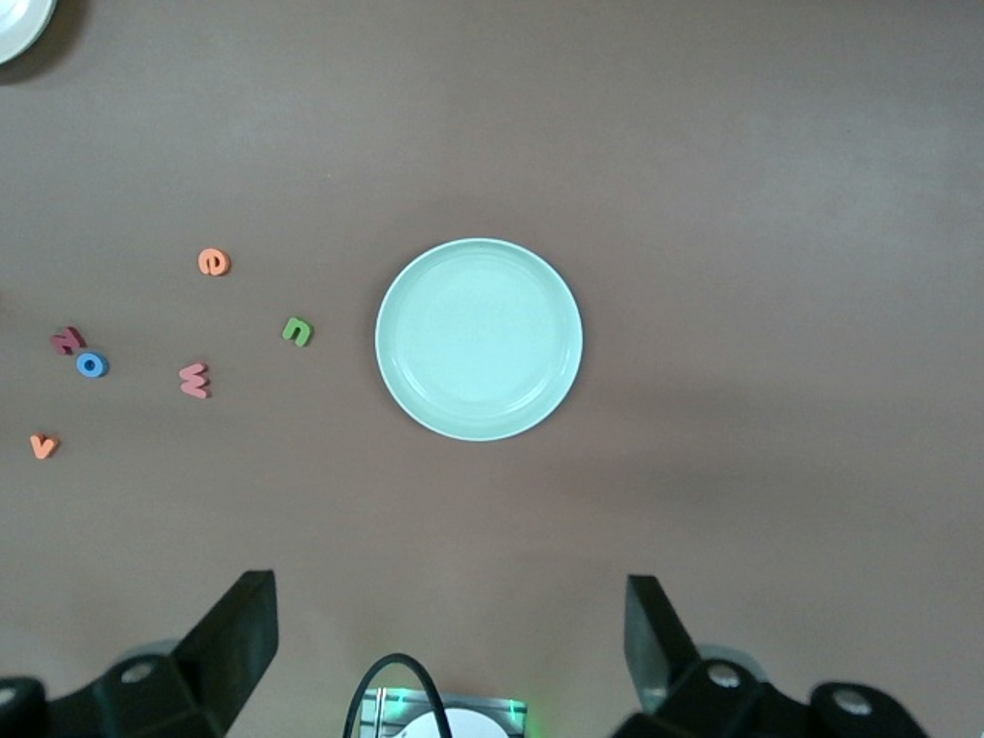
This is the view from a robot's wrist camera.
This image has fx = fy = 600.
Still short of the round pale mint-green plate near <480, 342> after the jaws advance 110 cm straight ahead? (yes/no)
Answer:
No
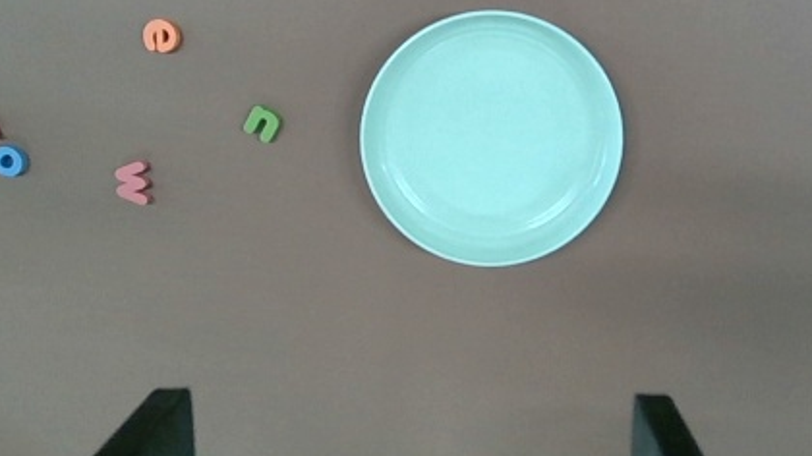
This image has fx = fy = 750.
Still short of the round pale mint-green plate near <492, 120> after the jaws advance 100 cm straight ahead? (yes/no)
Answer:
No
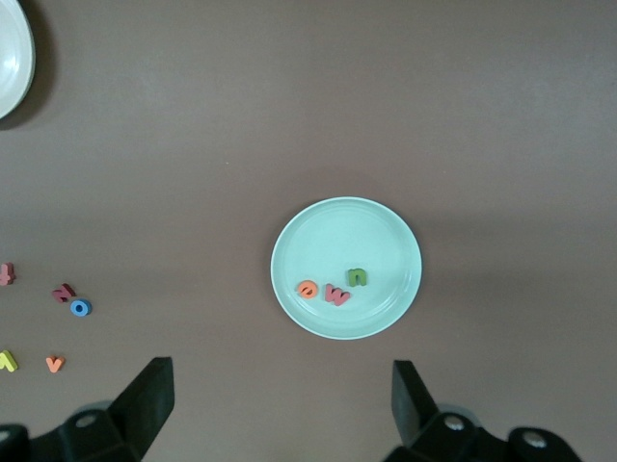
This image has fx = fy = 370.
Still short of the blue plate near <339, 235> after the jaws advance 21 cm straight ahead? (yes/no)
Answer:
Yes
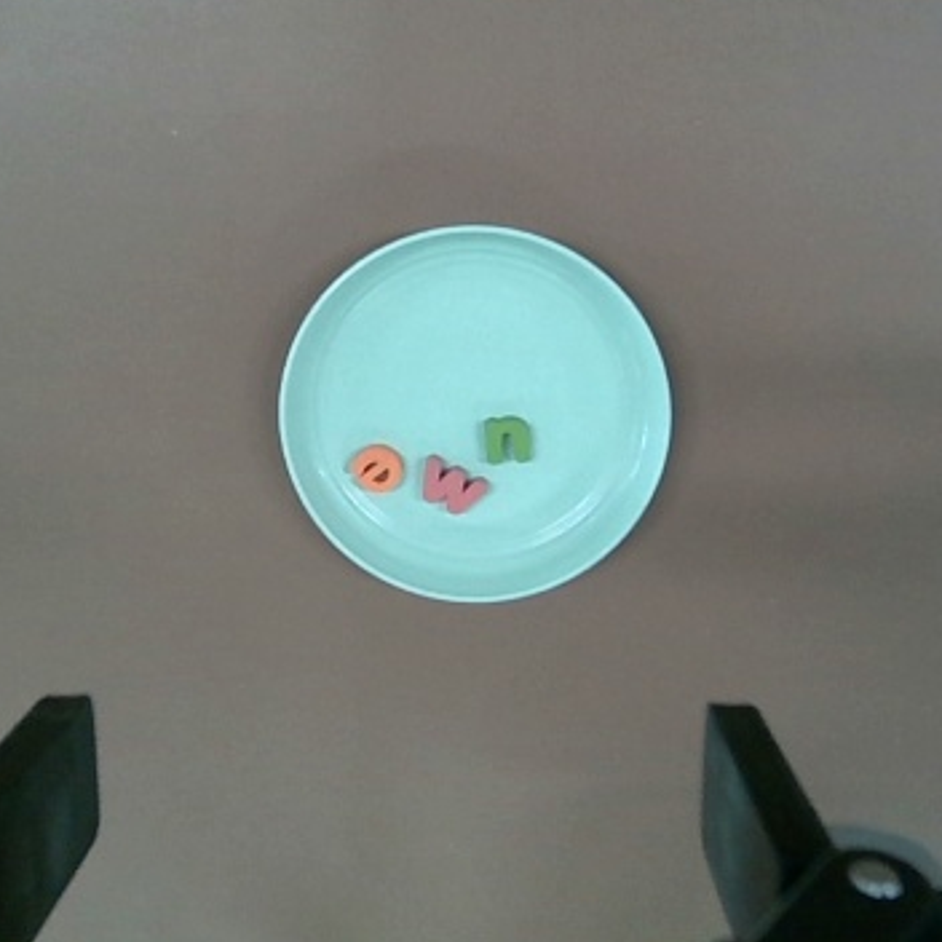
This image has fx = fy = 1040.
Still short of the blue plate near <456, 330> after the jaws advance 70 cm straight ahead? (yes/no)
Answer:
No
